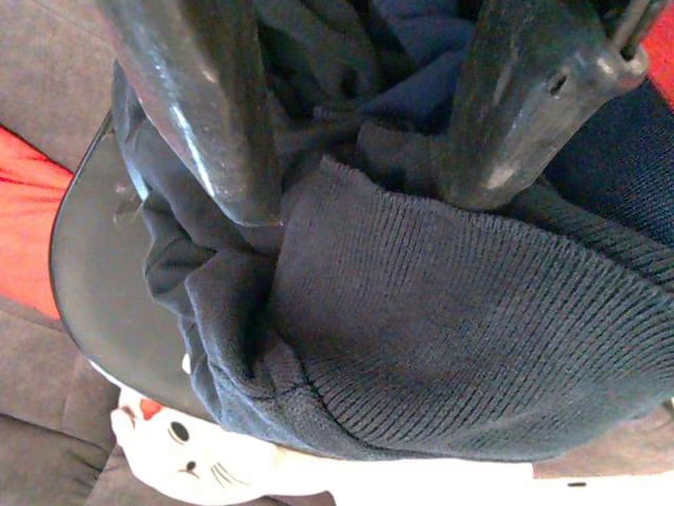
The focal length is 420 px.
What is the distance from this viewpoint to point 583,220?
0.087m

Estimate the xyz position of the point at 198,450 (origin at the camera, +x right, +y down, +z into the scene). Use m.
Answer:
(-0.201, 0.280, 0.597)

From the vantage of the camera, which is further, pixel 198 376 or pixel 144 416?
pixel 144 416

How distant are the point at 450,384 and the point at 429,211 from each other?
4.0cm

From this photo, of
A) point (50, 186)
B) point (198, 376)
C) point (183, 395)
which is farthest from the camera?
point (50, 186)

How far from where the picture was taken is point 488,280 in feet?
0.302

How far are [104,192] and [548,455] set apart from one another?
13.95 inches

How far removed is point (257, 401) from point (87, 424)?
0.797 metres

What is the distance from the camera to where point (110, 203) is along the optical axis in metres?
0.340

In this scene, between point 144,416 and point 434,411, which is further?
point 144,416

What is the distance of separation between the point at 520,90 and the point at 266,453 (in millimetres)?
633

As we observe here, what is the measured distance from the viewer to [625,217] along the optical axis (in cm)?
9.8

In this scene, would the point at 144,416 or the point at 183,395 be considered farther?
the point at 144,416

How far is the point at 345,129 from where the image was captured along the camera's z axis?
0.120 metres

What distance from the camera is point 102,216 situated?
0.339 metres

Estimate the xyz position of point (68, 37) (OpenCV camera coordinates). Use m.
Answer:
(-0.325, -0.265, 0.501)

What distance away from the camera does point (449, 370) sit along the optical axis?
3.79 inches

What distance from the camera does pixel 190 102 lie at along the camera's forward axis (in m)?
0.058

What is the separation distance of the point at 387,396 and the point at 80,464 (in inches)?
31.68

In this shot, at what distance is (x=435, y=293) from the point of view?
0.319 feet

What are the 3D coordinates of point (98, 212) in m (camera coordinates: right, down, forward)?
(-0.196, -0.036, 0.339)

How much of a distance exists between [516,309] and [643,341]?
0.026 meters

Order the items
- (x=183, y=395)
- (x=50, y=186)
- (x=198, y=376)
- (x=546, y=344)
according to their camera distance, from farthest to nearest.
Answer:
(x=50, y=186) → (x=183, y=395) → (x=198, y=376) → (x=546, y=344)
